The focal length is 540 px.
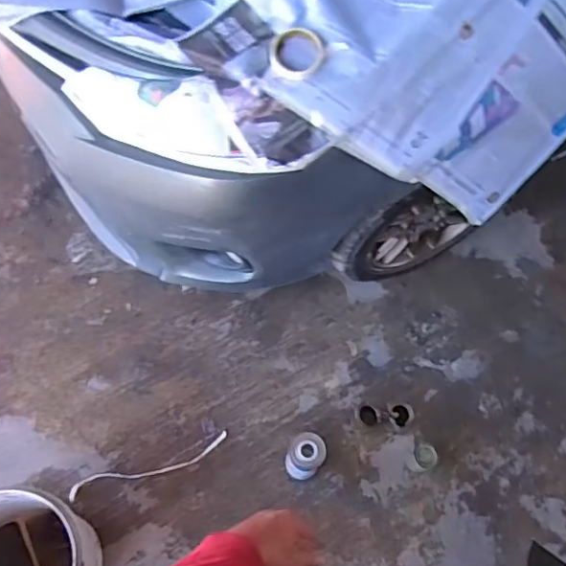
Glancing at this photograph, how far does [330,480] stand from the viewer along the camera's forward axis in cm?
138.7

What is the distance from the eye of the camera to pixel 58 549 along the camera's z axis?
1.246m

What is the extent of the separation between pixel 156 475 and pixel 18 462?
347mm

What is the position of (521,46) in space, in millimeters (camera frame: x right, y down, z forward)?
(448, -444, 1018)

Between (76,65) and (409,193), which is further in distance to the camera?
(409,193)

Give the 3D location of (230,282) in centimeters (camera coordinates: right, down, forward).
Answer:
(-13.3, -0.1, 134.6)

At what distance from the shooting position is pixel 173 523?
1.308 m

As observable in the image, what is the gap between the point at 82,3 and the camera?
108.4 centimetres

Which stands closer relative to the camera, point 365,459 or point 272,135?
point 272,135

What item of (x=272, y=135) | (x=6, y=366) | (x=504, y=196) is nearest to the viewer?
(x=272, y=135)

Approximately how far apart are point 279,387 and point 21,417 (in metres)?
0.680

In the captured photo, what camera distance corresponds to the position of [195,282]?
138.0 centimetres

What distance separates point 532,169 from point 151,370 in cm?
111.1

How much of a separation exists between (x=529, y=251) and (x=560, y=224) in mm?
164

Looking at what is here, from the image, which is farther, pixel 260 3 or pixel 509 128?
pixel 509 128

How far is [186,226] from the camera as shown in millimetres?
1166

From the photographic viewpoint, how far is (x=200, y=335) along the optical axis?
153.2 cm

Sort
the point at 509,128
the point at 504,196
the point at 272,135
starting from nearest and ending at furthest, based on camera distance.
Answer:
the point at 272,135
the point at 509,128
the point at 504,196

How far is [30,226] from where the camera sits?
1660 millimetres

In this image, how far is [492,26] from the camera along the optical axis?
0.974 metres

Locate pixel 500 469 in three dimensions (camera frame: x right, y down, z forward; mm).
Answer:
(572, 492, 1404)

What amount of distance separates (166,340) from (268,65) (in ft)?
2.789

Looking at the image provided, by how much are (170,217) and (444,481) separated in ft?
3.145
